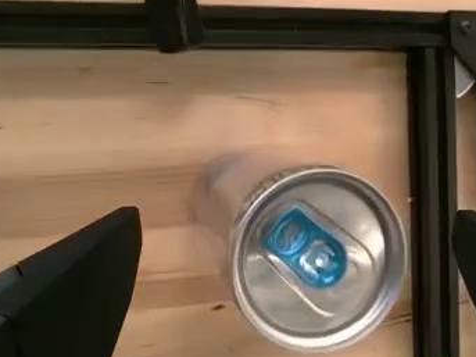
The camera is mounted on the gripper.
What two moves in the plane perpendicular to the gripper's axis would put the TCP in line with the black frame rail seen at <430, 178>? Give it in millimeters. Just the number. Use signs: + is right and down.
87, 55
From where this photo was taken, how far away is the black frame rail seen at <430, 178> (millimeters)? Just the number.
268
